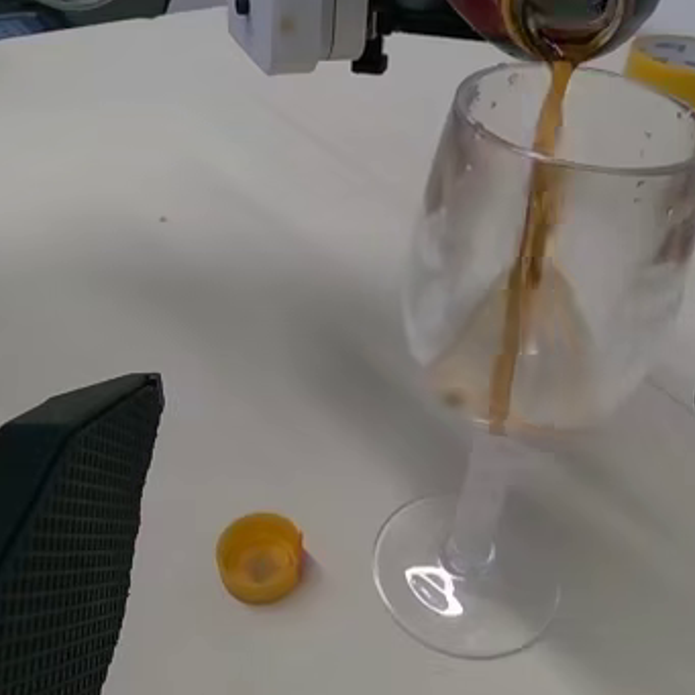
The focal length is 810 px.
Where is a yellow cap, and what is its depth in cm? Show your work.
Pixel: (261, 547)
Edge pixels: (259, 514), (259, 602)
Apparent span = 602 - 514 = 88 px
Physical span: about 3.0 cm
Depth = focal length * physical span / apparent span = 810 * 3.0 / 88 = 27.6 cm
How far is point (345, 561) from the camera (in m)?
0.304
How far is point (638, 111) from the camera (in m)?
0.201
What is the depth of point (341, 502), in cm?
32.5
